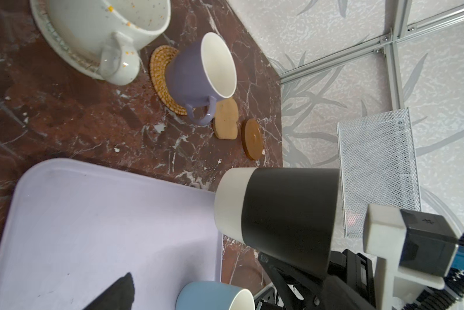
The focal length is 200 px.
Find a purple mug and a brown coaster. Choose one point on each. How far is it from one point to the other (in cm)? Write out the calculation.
Purple mug: at (200, 76), depth ≈ 27.7 cm
Brown coaster: at (253, 143), depth ≈ 55.2 cm
Offset across the image ≈ 11.9 cm
Depth offset = 55.2 − 27.7 = 27.5 cm
Total distance = √(offset across the image² + depth offset²) = √(11.9² + 27.5²) = 30.0 cm
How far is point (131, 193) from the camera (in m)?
0.265
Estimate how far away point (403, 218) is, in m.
0.141
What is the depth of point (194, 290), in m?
0.307
